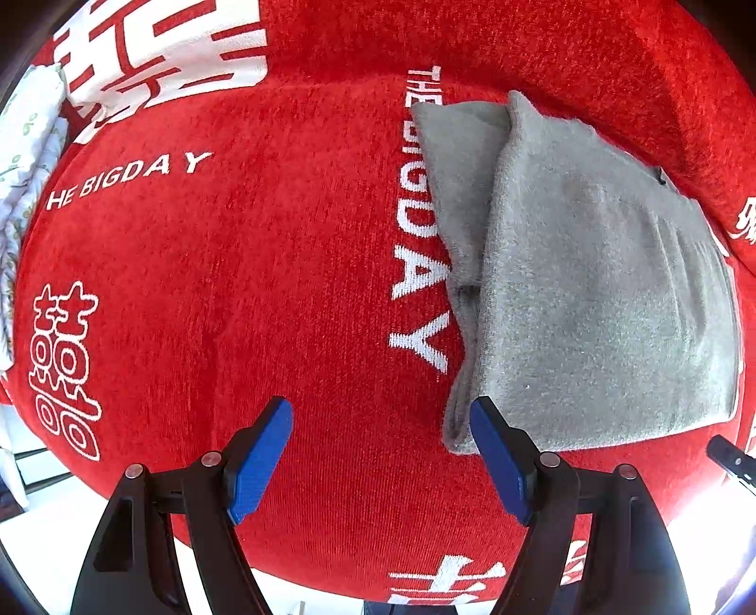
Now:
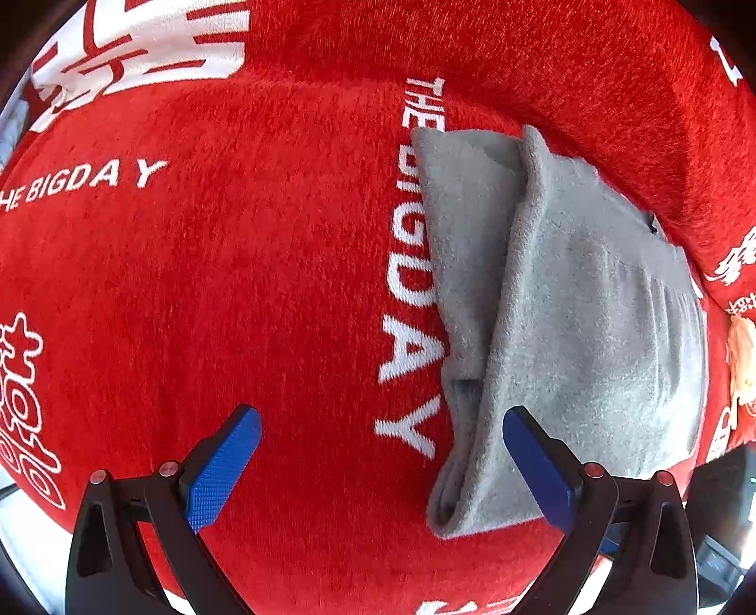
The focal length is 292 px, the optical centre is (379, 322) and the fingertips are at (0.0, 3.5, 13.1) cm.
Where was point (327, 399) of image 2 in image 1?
[347, 316]
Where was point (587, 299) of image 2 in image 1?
[585, 227]
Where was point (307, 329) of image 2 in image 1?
[331, 260]
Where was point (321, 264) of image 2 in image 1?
[342, 212]
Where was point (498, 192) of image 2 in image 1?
[487, 143]
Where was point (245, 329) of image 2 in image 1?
[281, 267]
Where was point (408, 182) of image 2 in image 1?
[412, 147]
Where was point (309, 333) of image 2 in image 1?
[333, 264]
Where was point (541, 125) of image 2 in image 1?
[531, 93]
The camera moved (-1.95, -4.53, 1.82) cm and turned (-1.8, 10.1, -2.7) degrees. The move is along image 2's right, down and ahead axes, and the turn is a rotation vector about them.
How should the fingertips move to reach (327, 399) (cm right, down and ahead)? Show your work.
In image 1: (347, 316)
Lens distortion: small
With the camera's turn undone = (347, 316) rotated by (1.8, -10.1, 2.7) degrees = (294, 304)
Disparity in y = 304 − 399 = -95 px
Pixels from centre = 304 − 322 = -18 px
Depth = (focal length × move down − pixels from centre × move ahead) / disparity = (292 × (-4.53) − (-18) × 1.82) / (-95) = (-1322.76 − (-32.76)) / (-95) = -1290 / (-95) = 13.6 cm
Right of the camera = (x − centre x) × depth / focal length = (327 − 379) × 13.6 / 292 = -2.4 cm
Down from the camera = (y − centre y) × depth / focal length = (399 − 322) × 13.6 / 292 = 3.6 cm
Offset = (right, down, depth) − fingertips = (-2.4, 3.6, 13.6) − (0.0, 3.5, 13.1) = (-2.4, 0.1, 0.5) cm
Between the fingers? maybe
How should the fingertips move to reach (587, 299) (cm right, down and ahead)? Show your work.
In image 1: (585, 227)
Lens distortion: too large to triangulate
Depth by eye ≈ 15.9 cm
Right of the camera ≈ 13.9 cm
Down from the camera ≈ -1.5 cm
Offset = (right, down, depth) − fingertips = (13.9, -1.5, 15.9) − (0.0, 3.5, 13.1) = (13.9, -5.0, 2.8) cm
Between the fingers? no
